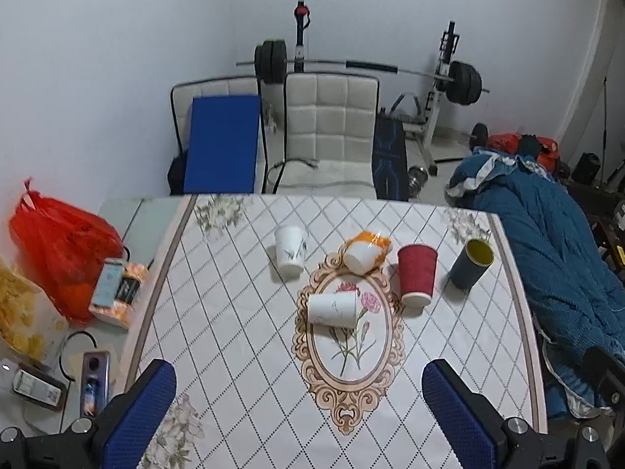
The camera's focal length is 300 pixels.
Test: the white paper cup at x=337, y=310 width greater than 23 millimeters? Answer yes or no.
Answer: Yes
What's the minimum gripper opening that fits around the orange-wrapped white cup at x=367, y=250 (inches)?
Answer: Approx. 4.1 inches
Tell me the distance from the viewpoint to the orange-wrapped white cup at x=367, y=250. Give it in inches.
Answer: Approx. 22.7 inches
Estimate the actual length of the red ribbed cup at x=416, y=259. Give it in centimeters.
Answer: Approx. 12.0 centimeters
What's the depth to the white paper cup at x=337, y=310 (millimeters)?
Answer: Approx. 512 millimeters
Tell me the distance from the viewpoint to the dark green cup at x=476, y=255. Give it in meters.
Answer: Approx. 0.544 meters
